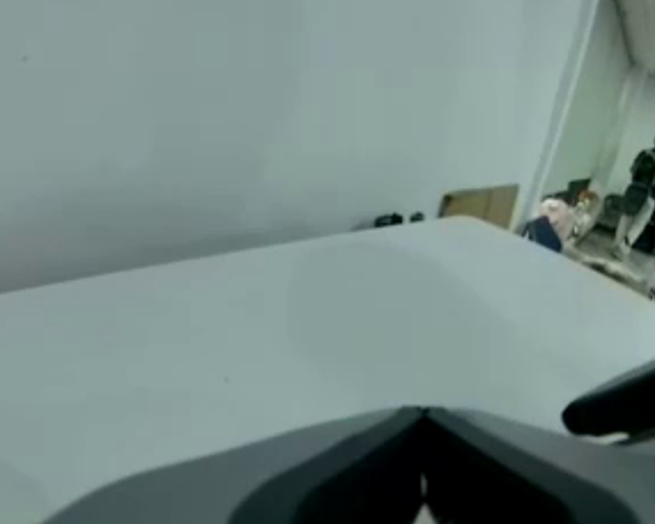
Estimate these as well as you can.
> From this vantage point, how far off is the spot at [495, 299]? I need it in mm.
384
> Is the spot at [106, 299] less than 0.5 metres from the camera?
Yes
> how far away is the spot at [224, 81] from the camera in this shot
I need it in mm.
438
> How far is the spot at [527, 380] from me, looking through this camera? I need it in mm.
264
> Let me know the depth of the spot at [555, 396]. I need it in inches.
10
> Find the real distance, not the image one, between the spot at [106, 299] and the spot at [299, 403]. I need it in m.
0.21
